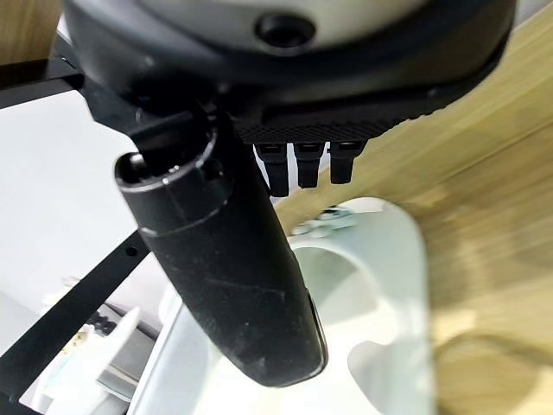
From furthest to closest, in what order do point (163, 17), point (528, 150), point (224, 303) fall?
point (528, 150)
point (224, 303)
point (163, 17)

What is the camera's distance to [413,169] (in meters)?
0.238

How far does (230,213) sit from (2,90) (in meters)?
0.252

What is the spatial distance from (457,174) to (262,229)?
24.0 centimetres

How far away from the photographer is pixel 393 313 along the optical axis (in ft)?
0.619

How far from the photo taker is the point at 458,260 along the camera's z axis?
0.199m

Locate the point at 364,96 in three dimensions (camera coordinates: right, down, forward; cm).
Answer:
(1.7, -2.3, 5.1)

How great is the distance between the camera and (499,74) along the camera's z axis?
18.1 cm

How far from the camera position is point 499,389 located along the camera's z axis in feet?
0.447

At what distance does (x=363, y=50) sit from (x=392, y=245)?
0.637 feet

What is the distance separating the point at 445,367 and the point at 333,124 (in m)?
0.181

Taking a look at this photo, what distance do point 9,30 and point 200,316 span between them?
0.260 m

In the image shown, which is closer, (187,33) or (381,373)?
(187,33)

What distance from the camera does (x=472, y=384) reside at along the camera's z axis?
148 millimetres

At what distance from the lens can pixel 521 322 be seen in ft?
0.488

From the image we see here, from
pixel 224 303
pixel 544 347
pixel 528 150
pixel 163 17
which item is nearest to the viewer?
pixel 163 17

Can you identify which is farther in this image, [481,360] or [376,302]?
[376,302]

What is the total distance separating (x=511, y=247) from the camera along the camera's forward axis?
0.583 ft

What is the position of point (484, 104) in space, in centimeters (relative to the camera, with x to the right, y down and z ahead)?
(15.6, -8.3, 19.5)

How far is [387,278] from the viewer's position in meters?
0.196

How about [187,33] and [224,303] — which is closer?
[187,33]

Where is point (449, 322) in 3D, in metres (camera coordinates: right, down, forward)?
(0.119, 0.074, 0.179)

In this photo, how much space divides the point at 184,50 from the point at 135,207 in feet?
0.105
